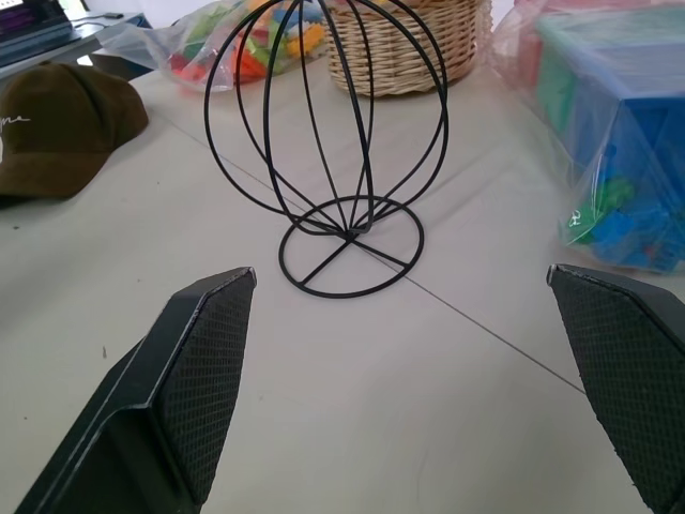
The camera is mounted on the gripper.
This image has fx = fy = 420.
The camera's distance to pixel 620,96 comes out to 8.7 inches.
Relative to the camera, pixel 79,79 sits at a depth of 21.6 inches.
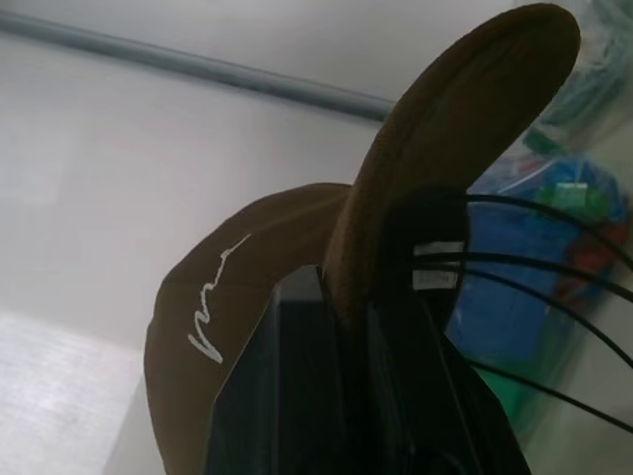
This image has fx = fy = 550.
The camera's distance to pixel 17,364 comes out to 26.0 inches.
Relative to the camera, pixel 593,106 sits at a depth of 17.9 inches.
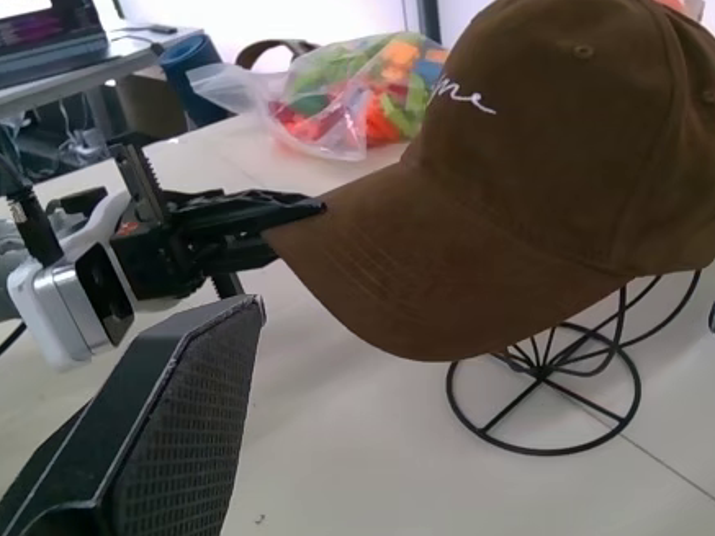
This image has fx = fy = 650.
The camera's distance to the laptop at 17,13 comes out to 62.8 inches.
Relative to the camera, pixel 146,245 sits at a depth of 12.5 inches.
